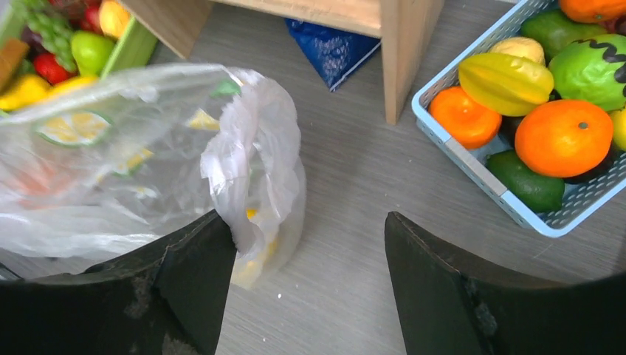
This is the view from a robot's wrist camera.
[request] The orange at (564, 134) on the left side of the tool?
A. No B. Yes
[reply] A.
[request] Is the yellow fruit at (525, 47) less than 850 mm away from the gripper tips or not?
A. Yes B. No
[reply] A.
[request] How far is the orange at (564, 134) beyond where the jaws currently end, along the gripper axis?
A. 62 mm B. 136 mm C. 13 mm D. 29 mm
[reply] B.
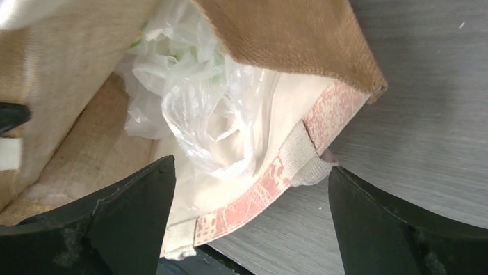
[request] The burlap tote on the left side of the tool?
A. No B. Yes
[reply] B.
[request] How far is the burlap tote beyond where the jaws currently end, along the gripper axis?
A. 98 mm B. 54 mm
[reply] A.
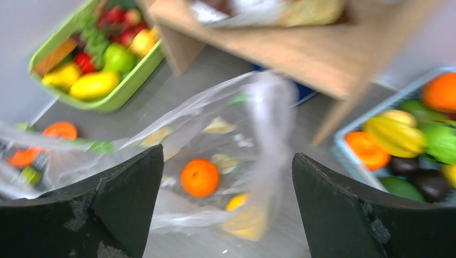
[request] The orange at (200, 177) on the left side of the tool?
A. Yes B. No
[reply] A.
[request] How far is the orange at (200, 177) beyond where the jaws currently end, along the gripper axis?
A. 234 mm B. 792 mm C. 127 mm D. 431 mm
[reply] C.
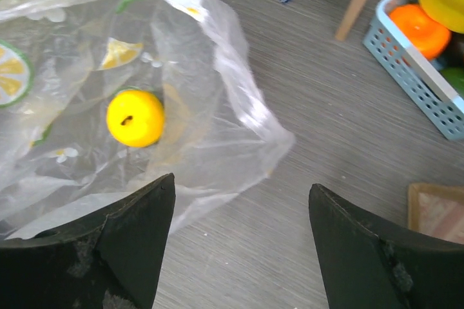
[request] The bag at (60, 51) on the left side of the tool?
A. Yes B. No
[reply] A.
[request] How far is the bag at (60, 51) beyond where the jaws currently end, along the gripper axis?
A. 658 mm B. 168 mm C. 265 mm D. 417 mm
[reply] B.
